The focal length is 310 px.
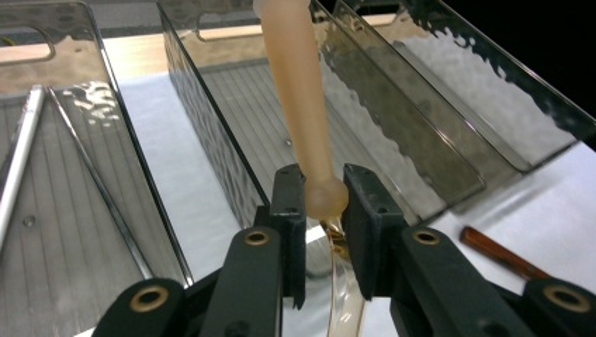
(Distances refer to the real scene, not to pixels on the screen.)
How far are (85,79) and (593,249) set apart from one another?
0.514m

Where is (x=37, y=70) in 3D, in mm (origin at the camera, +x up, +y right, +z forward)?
(82, -218, 253)

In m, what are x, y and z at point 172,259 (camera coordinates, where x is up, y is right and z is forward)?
(-0.062, -0.086, 0.207)

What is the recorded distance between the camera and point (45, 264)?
0.190m

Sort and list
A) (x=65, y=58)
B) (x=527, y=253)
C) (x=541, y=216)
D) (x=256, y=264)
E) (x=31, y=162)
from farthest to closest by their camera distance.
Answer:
(x=541, y=216) → (x=527, y=253) → (x=65, y=58) → (x=31, y=162) → (x=256, y=264)

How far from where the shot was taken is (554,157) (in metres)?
0.255

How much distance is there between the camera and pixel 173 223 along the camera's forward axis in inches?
8.88

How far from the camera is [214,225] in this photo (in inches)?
9.15

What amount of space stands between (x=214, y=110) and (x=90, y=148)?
0.402 feet

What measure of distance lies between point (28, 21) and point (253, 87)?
18.6cm

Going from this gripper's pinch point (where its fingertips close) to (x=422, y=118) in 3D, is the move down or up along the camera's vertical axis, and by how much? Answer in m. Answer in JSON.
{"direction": "up", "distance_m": 0.047}

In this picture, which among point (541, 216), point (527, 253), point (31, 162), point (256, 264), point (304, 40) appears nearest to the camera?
point (256, 264)

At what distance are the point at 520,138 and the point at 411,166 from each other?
185 mm

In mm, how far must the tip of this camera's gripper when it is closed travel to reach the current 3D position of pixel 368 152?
206

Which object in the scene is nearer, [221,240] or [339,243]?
[339,243]

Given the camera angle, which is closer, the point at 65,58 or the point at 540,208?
the point at 65,58

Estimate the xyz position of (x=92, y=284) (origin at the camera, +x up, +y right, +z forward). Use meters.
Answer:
(-0.072, -0.129, 0.189)

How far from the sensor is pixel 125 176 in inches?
9.29

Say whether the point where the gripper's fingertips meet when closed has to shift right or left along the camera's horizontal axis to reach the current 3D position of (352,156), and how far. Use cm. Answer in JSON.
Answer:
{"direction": "right", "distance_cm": 4.4}

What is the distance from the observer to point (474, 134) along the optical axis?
246mm

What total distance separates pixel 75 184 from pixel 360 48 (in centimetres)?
26.0

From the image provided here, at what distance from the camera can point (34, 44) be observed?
23.7 centimetres

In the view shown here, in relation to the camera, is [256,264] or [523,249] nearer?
[256,264]

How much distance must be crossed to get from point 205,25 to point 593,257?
17.36 inches

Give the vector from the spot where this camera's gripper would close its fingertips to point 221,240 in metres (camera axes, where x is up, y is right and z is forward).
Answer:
(-0.046, -0.066, 0.113)

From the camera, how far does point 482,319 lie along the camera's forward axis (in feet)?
0.153

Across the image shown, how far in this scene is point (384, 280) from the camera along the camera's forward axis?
0.252 ft
